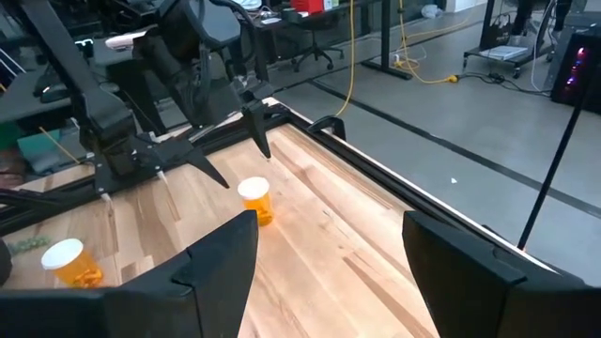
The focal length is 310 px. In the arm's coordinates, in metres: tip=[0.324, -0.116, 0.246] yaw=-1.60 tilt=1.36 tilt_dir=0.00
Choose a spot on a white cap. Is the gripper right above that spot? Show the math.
White cap: pixel (66, 250)
Where the gripper would land: below the image
Error right in the image ~ -0.360 m
Error up in the image ~ 0.194 m
Image right, in the arm's axes = (cos(yaw), sin(yaw)) = (cos(-1.60), sin(-1.60)) = (-0.029, -1.000)
Image up, in the arm's axes = (-sin(yaw), cos(yaw)) = (1.000, -0.029)
Move = error right * image right + error up * image up = -0.360 * (-0.029, -1.000) + 0.194 * (1.000, -0.029) = (0.204, 0.354) m
Target = tip + move = (0.324, -0.116) + (0.204, 0.354) = (0.528, 0.238) m
Distance to move = sqrt(0.204**2 + 0.354**2) = 0.409 m
Lined up (within 0.02 m)? 0.409 >= 0.02, so no
